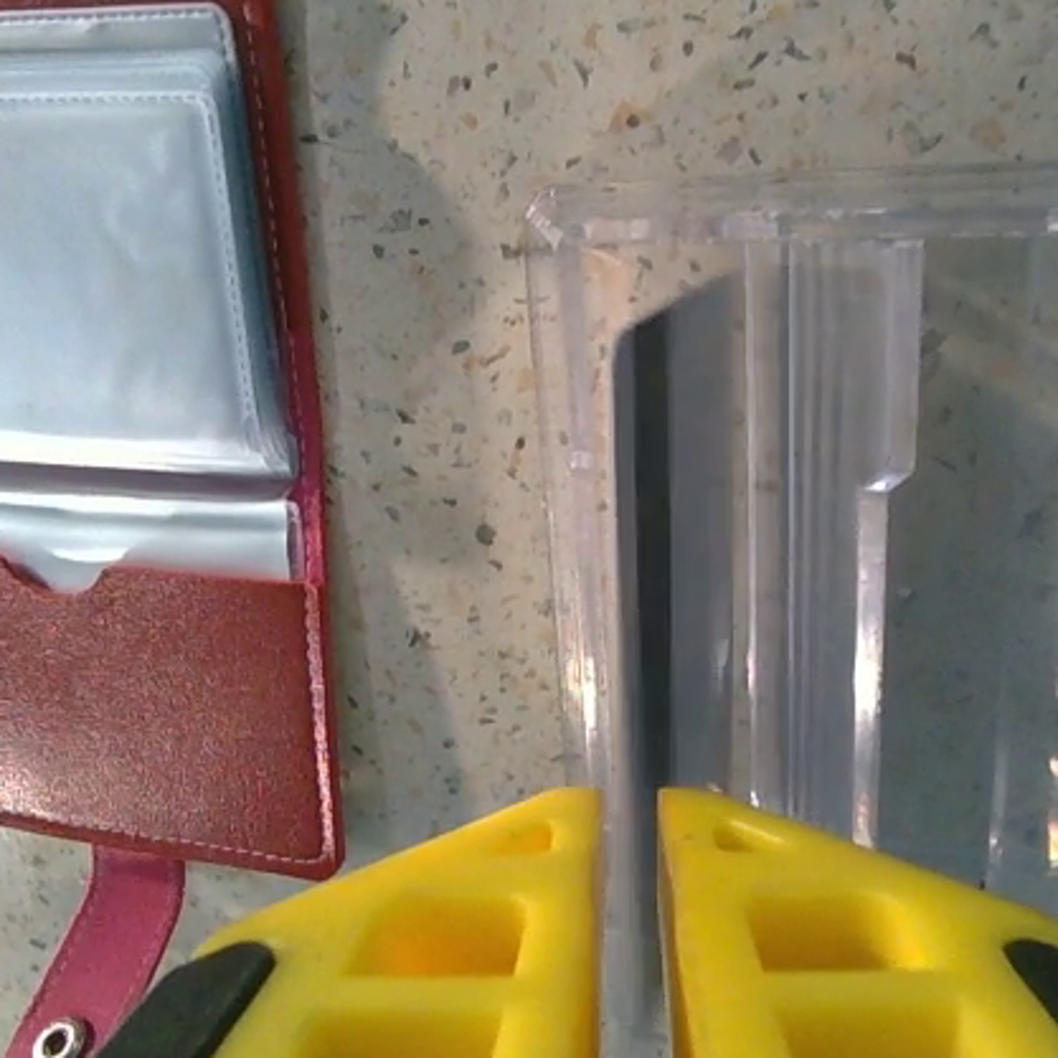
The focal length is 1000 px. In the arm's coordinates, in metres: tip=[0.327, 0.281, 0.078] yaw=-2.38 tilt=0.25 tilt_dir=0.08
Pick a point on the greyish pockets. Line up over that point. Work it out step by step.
Greyish pockets: at (41, 254)
Going straight down, the gripper lands at: (707, 569)
Offset right in the picture ≈ -0.102 m
Offset up in the picture ≈ 0.049 m
Picture right, in the arm's axes = (cos(yaw), sin(yaw)) = (cos(-2.38), sin(-2.38)) = (-0.724, -0.690)
Picture up, in the arm's axes = (-sin(yaw), cos(yaw)) = (0.690, -0.724)
Move = offset right × picture right + offset up × picture up = -0.102 × (-0.724, -0.690) + 0.049 × (0.690, -0.724) = (0.108, 0.035) m
Target = tip + move = (0.327, 0.281) + (0.108, 0.035) = (0.435, 0.316) m
Length of the move = √(0.108² + 0.035²) = 0.114 m
Lined up to begin with (within 0.02 m)? 0.114 ≥ 0.02, so no
